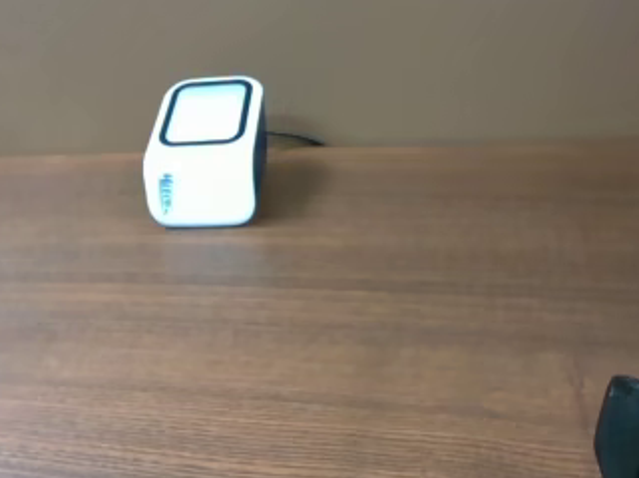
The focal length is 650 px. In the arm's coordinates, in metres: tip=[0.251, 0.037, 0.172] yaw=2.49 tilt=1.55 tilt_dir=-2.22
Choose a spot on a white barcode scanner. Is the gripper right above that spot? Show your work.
White barcode scanner: pixel (206, 148)
Going straight down, the gripper lands: below the image
Gap right in the image ≈ -0.080 m
Gap up in the image ≈ 0.397 m
Image right, in the arm's axes = (cos(yaw), sin(yaw)) = (cos(2.49), sin(2.49)) = (-0.795, 0.606)
Image up, in the arm's axes = (-sin(yaw), cos(yaw)) = (-0.606, -0.795)
Move = gap right * image right + gap up * image up = -0.080 * (-0.795, 0.606) + 0.397 * (-0.606, -0.795) = (-0.177, -0.364) m
Goal = tip + move = (0.251, 0.037) + (-0.177, -0.364) = (0.074, -0.327) m
Length of the move = sqrt((-0.177)^2 + (-0.364)^2) = 0.405 m
Lined up (within 0.02 m)? 0.405 >= 0.02, so no
